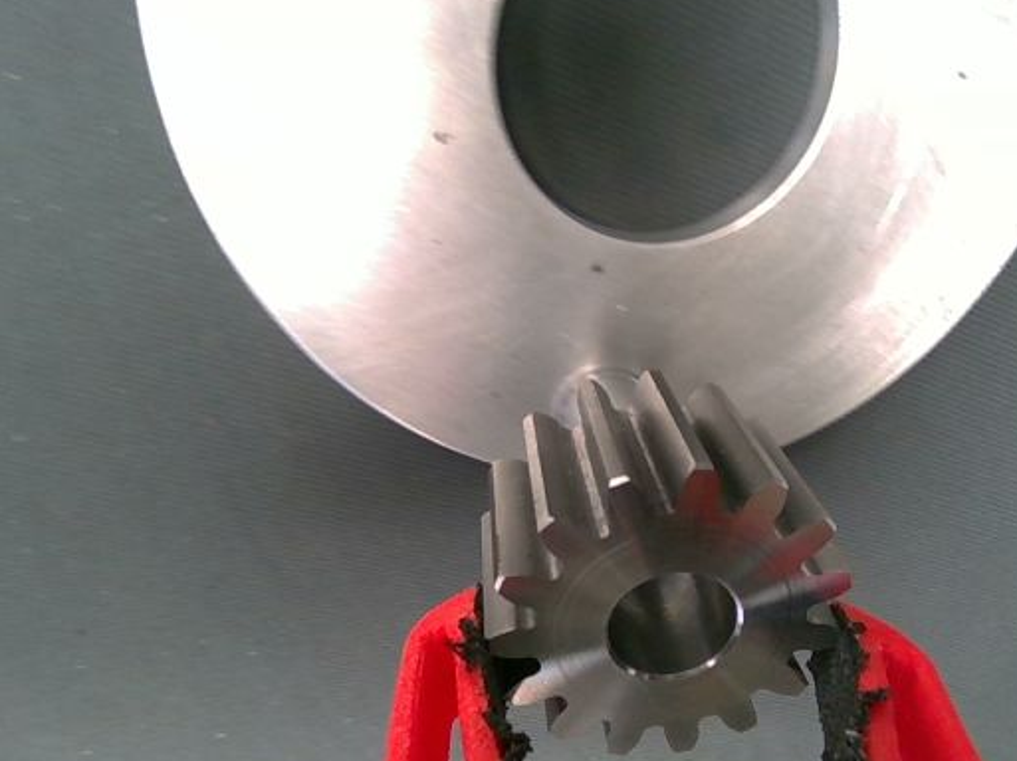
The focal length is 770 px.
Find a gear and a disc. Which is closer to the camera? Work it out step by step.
Gear: pixel (663, 559), depth ≈ 8.3 cm
Disc: pixel (363, 187), depth ≈ 10.6 cm
Depths: 8.3 < 10.6
Closer to the camera: gear
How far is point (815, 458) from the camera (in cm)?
15.4
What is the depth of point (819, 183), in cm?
11.7
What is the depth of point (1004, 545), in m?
0.18
